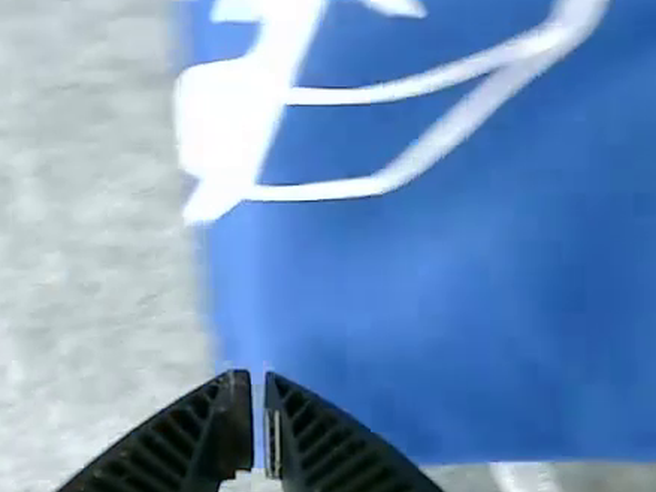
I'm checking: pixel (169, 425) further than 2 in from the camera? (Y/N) Y
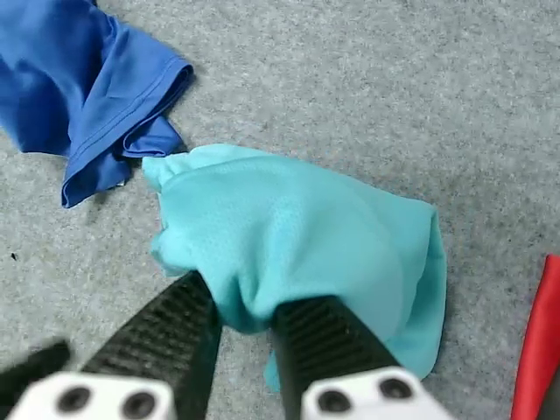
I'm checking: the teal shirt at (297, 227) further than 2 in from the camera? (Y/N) Y
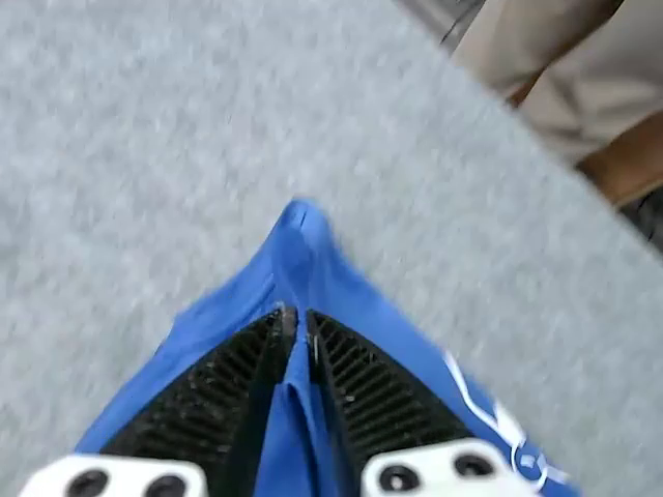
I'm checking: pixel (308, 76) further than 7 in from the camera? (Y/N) Y
